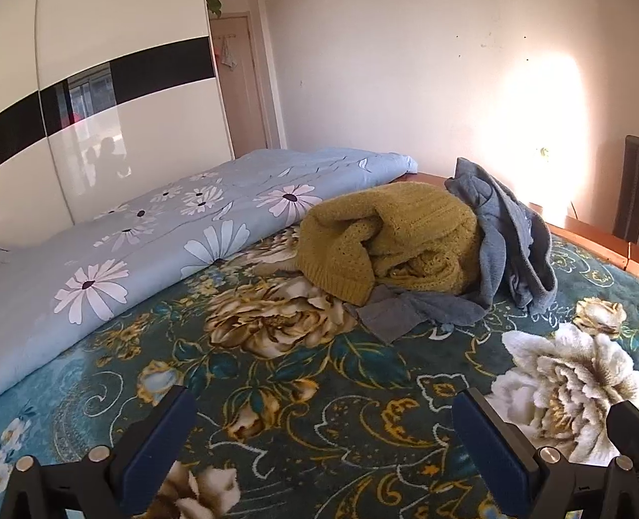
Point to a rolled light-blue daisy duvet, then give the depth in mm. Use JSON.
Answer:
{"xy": [115, 254], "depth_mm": 587}

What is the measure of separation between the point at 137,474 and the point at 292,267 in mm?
460

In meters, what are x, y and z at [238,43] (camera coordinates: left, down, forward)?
(0.938, -2.600, 2.883)

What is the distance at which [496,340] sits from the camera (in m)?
0.305

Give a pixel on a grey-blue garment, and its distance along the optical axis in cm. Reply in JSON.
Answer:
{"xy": [503, 244], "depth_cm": 30.9}

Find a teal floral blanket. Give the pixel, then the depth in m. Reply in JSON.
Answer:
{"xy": [316, 395], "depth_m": 0.288}

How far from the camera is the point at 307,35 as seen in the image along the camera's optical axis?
2.427 m

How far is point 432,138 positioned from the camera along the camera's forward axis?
1.969 meters

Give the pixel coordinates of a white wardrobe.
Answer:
(40,108)

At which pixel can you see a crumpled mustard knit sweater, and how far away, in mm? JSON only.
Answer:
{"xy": [392, 239], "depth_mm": 354}

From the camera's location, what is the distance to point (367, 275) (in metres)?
0.399

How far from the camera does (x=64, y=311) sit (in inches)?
16.22

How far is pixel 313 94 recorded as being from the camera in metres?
2.774

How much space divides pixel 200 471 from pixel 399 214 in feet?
1.093

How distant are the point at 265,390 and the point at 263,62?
379.9 centimetres

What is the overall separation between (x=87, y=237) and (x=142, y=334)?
0.694 m

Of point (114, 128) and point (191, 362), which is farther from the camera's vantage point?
point (114, 128)

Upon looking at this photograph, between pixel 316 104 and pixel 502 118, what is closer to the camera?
pixel 502 118

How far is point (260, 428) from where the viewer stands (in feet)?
0.857

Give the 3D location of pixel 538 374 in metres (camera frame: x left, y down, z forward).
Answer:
(-0.235, 0.116, 0.248)

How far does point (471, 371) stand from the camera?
0.909 feet

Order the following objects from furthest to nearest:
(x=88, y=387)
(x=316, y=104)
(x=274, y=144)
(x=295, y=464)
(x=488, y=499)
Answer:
(x=274, y=144)
(x=316, y=104)
(x=88, y=387)
(x=295, y=464)
(x=488, y=499)
